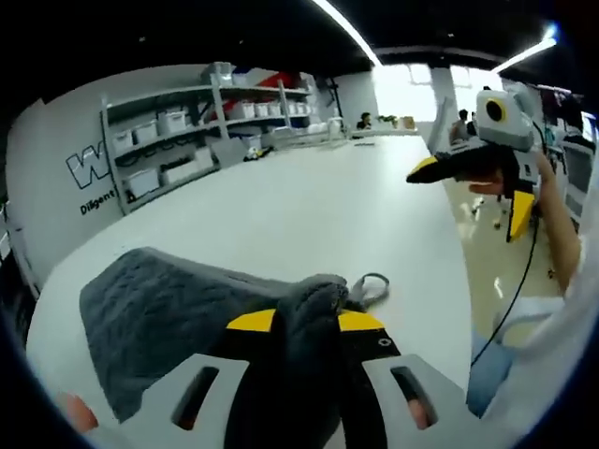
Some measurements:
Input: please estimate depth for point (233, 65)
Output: About 281.2 cm
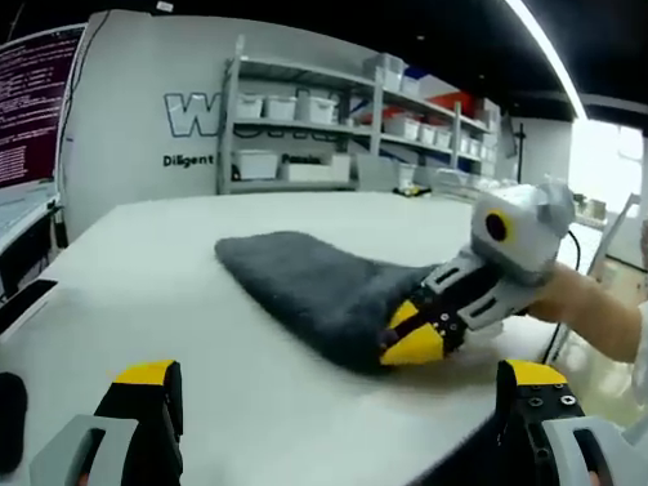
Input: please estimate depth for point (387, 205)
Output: About 107.8 cm
